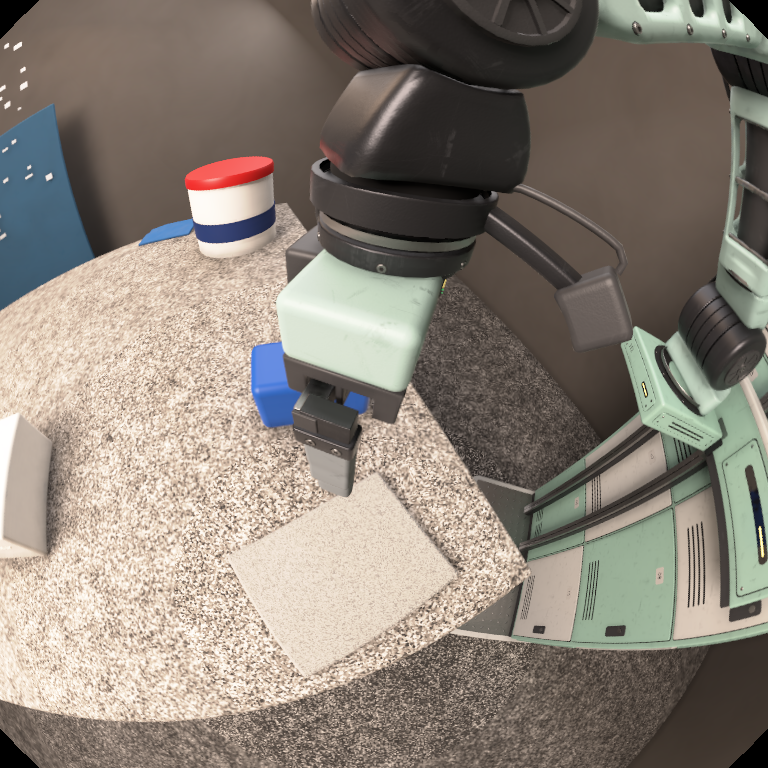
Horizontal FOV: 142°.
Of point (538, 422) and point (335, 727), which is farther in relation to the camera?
point (538, 422)

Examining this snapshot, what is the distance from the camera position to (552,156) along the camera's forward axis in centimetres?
112.3

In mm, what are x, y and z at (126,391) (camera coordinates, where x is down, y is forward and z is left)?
(15, 478, 521)

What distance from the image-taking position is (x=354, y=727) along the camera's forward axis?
1.906 ft

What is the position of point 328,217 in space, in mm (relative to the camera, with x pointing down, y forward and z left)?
(-57, 94, 19)

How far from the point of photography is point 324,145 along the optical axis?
8.6 cm

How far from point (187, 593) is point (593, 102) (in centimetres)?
206.7

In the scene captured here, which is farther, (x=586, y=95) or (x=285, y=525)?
(x=586, y=95)

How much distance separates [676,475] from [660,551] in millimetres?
150

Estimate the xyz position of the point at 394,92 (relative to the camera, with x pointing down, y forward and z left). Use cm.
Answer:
(-7.0, 5.1, -0.3)

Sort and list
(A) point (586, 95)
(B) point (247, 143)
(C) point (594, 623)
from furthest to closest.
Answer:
(B) point (247, 143)
(A) point (586, 95)
(C) point (594, 623)

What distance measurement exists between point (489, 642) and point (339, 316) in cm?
128.0

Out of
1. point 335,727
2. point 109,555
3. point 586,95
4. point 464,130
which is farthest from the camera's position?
point 586,95

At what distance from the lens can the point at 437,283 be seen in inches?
4.08

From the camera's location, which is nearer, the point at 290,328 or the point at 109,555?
the point at 290,328

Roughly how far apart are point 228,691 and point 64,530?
0.387 metres

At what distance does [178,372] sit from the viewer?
1.723 feet

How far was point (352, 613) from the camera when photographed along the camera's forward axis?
1.063 ft

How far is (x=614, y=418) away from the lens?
4.360ft

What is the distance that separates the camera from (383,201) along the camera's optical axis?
7.6 cm

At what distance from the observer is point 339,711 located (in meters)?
0.619

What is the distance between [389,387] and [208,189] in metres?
0.844

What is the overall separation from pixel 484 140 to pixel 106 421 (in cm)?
69.0
